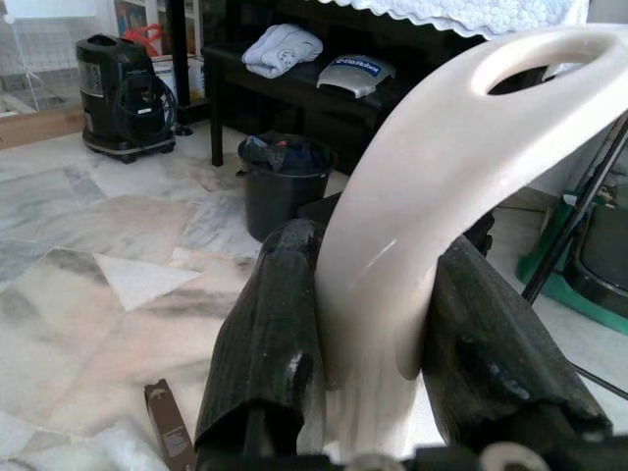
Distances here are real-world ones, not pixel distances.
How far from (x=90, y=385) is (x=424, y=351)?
0.93 meters

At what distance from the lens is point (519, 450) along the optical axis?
7.1cm

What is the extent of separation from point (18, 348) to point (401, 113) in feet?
3.46

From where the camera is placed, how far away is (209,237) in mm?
1194

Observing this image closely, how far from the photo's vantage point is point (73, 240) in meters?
1.10

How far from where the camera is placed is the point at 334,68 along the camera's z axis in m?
1.17

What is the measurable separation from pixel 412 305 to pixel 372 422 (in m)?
0.03

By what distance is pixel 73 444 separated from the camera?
2.333 ft

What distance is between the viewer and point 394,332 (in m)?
0.07

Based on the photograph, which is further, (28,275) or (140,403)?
(28,275)

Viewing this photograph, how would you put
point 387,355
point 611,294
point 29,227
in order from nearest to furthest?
point 387,355, point 611,294, point 29,227

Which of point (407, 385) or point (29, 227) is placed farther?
point (29, 227)

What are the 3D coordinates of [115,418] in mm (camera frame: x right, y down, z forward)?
(-397, 377, 756)

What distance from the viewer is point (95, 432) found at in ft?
2.41

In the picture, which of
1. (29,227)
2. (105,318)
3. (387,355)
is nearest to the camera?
(387,355)

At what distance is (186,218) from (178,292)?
32.6 cm

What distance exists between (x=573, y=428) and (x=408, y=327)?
0.114 feet

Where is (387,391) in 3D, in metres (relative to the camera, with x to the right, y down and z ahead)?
(0.013, 0.031, 0.074)

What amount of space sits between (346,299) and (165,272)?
3.554 feet

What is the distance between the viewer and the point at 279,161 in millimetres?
1090

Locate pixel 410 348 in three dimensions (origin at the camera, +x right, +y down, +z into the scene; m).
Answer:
(0.016, 0.022, 0.068)

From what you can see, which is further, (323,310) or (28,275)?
(28,275)

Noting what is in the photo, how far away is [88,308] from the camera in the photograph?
0.93m
